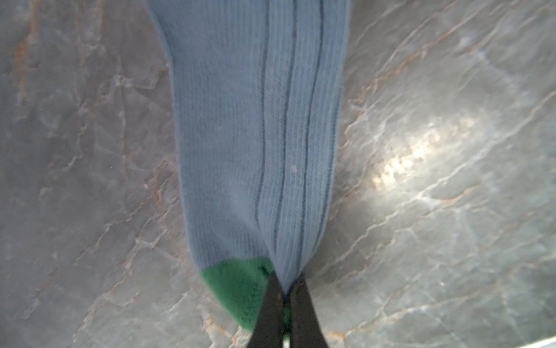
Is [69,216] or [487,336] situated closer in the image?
[487,336]

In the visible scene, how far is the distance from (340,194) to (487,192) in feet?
0.185

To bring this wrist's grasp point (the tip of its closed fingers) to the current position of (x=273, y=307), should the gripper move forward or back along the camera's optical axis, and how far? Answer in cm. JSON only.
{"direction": "back", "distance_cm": 2.6}

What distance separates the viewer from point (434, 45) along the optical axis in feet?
0.224

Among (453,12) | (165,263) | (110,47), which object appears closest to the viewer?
(453,12)

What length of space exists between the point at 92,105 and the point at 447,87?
0.507 feet

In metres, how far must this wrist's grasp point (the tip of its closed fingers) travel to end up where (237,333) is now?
0.057

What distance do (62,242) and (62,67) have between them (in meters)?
0.100

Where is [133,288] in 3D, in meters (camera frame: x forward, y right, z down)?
(0.125, -0.094, 0.070)

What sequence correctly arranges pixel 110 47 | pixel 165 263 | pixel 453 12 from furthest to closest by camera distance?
1. pixel 165 263
2. pixel 110 47
3. pixel 453 12

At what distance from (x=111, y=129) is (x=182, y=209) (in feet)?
0.165

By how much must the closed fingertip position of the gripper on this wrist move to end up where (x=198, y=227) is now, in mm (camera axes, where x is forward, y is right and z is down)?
(5, -42, -24)

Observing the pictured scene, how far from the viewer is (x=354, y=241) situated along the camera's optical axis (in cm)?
9.3

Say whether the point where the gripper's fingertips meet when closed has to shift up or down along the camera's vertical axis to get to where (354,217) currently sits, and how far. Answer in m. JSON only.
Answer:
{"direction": "up", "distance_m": 0.031}

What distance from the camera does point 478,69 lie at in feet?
0.223

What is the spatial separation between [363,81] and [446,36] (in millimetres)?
29

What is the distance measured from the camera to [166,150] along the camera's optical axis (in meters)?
0.095

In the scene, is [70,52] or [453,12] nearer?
[453,12]

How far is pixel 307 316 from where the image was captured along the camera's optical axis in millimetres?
66

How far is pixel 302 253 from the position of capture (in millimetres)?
92

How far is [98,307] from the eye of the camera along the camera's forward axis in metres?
0.136

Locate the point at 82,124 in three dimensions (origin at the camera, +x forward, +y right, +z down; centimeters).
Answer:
(9.9, -10.0, -2.2)

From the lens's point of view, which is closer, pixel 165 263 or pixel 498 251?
pixel 498 251

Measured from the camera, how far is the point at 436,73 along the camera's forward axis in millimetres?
70

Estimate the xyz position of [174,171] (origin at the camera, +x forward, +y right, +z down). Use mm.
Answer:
(97, -53, 0)

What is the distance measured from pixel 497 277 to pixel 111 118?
192 millimetres

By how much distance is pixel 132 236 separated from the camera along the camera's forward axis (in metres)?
0.113
